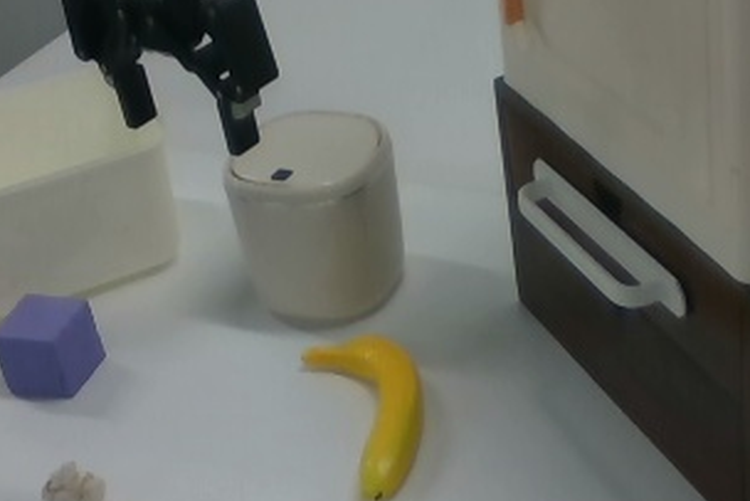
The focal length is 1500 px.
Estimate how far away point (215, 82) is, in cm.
86.3
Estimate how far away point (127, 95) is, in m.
0.934
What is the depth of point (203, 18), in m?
0.867
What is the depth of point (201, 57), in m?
0.861
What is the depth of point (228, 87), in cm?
86.2
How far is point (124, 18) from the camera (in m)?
0.872
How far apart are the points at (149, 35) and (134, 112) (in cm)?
7.5
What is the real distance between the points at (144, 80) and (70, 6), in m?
0.065
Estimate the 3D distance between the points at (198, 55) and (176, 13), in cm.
2.7
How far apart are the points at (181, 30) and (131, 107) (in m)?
0.097
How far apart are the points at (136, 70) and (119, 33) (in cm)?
5.1
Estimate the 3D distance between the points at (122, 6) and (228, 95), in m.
0.083
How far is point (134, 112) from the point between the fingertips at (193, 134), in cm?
4.5
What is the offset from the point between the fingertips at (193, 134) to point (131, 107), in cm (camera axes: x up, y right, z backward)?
1.8, -4.1, -1.3
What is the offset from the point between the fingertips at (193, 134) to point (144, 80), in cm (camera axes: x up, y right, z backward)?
3.6, -3.3, -1.7
